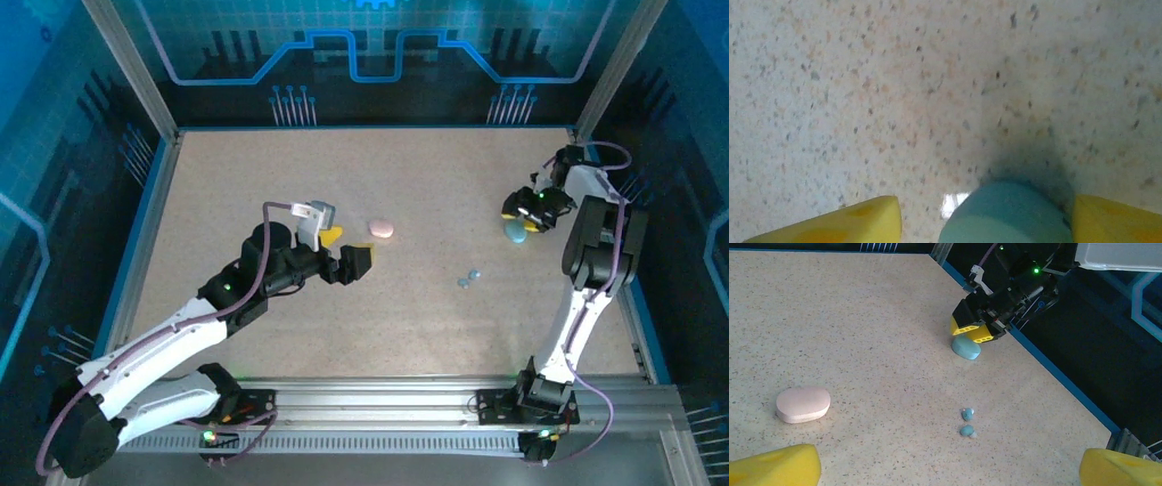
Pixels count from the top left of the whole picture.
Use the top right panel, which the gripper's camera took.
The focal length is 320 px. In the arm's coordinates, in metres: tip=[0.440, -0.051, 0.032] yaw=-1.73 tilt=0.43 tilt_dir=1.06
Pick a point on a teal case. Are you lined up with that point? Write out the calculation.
Teal case: at (1009, 240)
Spot straight below the gripper: (986, 210)
Error right in the picture ≈ 0.008 m
Error up in the picture ≈ -0.005 m
Picture right, in the arm's axes = (cos(yaw), sin(yaw)) = (cos(-1.73), sin(-1.73)) = (-0.159, -0.987)
Picture up, in the arm's axes = (-sin(yaw), cos(yaw)) = (0.987, -0.159)
Move = error right × picture right + error up × picture up = 0.008 × (-0.159, -0.987) + (-0.005) × (0.987, -0.159) = (-0.006, -0.007) m
New position = tip + move = (0.440, -0.051) + (-0.006, -0.007) = (0.434, -0.058) m
Distance to move = √((-0.006)² + (-0.007)²) = 0.009 m
Lined up (within 0.02 m)? 0.009 < 0.02, so yes
